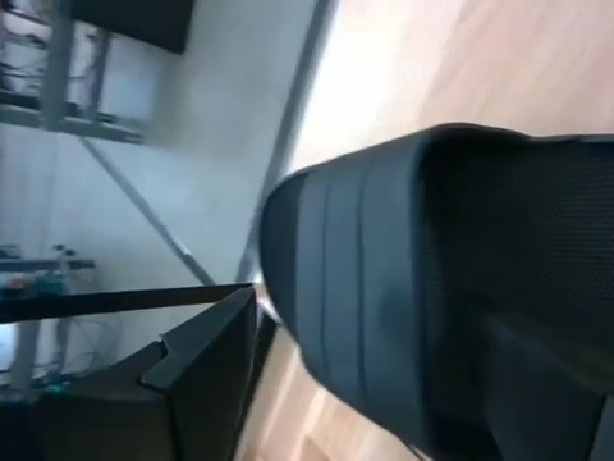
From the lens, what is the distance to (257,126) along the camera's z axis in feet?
5.84

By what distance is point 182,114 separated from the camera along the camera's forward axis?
2270 millimetres

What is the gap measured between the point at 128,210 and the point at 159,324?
836mm

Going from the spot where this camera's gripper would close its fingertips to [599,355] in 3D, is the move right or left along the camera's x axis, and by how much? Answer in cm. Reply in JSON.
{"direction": "right", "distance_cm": 3.6}

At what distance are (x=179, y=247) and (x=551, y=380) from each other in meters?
2.32

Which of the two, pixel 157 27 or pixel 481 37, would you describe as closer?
pixel 481 37

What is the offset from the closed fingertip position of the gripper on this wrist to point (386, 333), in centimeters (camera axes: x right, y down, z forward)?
(0.8, 0.8, 0.1)

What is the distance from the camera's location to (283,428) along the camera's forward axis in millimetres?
295

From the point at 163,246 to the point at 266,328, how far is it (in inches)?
88.91

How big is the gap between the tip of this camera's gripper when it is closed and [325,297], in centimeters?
2.0

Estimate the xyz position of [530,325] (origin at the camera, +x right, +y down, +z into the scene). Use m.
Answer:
(0.045, 0.019, 0.081)

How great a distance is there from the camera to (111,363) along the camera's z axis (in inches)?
116.60

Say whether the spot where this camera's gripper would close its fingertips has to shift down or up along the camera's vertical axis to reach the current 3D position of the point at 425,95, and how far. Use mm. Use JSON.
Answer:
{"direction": "up", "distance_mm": 76}

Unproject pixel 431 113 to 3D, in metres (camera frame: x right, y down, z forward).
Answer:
(0.051, -0.048, 0.169)

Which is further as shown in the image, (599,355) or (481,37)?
(481,37)

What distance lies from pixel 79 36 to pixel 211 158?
1095 millimetres

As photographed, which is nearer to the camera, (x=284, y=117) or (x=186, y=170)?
(x=284, y=117)

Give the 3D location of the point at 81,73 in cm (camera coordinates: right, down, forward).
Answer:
(-135.3, -94.0, 251.3)

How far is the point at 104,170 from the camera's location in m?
3.13

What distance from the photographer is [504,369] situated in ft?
0.27

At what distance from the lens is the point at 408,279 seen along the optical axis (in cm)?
10.5

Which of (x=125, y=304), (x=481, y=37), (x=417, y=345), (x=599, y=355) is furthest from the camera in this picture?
(x=125, y=304)

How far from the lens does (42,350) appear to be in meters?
2.89

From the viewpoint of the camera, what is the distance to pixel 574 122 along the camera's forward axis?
0.13 m

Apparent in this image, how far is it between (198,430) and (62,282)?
3590 millimetres

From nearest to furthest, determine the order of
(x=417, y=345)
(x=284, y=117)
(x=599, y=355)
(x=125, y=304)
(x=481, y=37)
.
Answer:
(x=599, y=355) → (x=417, y=345) → (x=481, y=37) → (x=125, y=304) → (x=284, y=117)

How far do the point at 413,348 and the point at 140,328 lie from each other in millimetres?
2821
